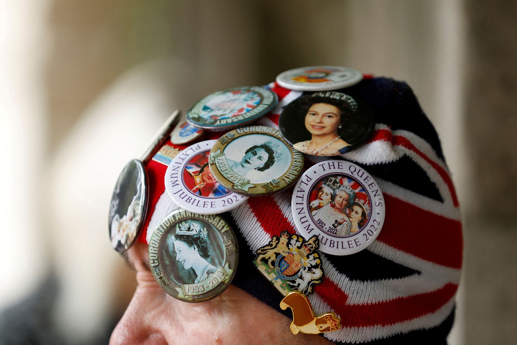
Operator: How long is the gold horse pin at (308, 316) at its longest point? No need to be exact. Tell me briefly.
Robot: 37 mm end to end.
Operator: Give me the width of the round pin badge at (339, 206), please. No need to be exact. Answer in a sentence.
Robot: That'd be about 58 mm.
